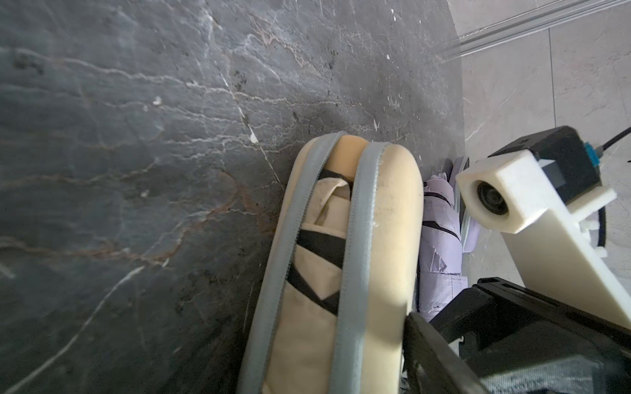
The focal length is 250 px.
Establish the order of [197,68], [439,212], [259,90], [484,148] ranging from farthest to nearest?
1. [484,148]
2. [439,212]
3. [259,90]
4. [197,68]

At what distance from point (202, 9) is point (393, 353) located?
0.437 feet

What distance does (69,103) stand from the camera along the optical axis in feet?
0.211

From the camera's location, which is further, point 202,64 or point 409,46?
point 409,46

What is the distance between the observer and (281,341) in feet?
0.280

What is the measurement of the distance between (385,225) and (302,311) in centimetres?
4.0

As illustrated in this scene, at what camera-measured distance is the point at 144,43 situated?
77mm

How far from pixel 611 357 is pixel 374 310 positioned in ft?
0.309

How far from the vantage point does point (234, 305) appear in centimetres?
9.9

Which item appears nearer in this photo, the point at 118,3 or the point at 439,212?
the point at 118,3

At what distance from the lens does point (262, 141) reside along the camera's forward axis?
11.2 cm

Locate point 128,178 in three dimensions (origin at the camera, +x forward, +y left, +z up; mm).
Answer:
(74, 54, 5)

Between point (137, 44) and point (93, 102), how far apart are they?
0.072 feet

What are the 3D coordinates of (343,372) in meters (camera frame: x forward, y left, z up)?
(0.076, -0.009, -0.050)

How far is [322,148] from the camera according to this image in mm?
104

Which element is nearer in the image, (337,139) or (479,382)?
(479,382)

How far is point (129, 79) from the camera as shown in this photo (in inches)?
2.92

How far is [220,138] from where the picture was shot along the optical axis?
96mm

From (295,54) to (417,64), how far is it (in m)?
0.241

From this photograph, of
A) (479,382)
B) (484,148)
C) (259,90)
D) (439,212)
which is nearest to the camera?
(479,382)

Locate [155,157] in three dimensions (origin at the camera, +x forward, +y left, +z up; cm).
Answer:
(7.9, 5.0, 1.2)

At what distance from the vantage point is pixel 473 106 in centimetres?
64.9

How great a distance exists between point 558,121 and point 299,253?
29.32 inches
